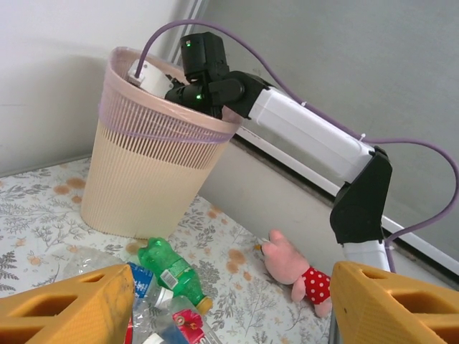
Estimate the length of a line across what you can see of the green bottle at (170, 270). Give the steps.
True span ~ 15.5 cm
Edges: (147, 246), (208, 310)
Span in pixels = sqrt((208 - 147)**2 + (310 - 246)**2) = 88 px
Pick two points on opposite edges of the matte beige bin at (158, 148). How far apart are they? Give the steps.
True span ~ 21.2 cm
Edges: (97, 128), (198, 191)
Span in pixels = sqrt((198 - 97)**2 + (191 - 128)**2) = 119 px
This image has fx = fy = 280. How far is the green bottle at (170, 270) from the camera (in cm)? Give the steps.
Depth = focal length * true span / span in pixels = 280 * 15.5 / 88 = 49.3 cm
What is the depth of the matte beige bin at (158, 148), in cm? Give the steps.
Depth = focal length * true span / span in pixels = 280 * 21.2 / 119 = 49.9 cm
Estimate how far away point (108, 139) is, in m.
0.45
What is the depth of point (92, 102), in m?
0.70
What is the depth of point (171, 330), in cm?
40.1
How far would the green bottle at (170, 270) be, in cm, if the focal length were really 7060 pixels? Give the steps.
Depth = focal length * true span / span in pixels = 7060 * 15.5 / 88 = 1243.5 cm
